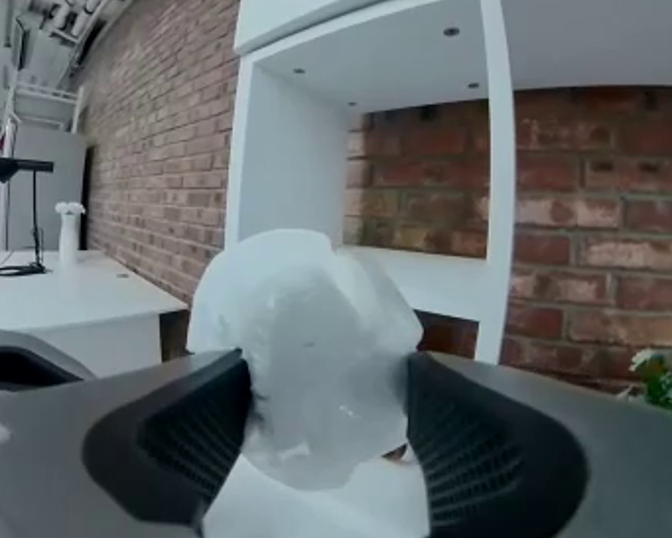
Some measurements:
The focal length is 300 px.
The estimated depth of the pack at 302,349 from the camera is 9 centimetres.
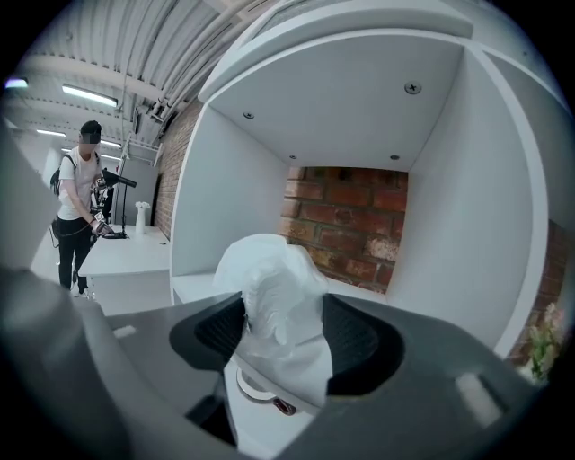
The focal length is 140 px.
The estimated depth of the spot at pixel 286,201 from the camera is 42 centimetres.
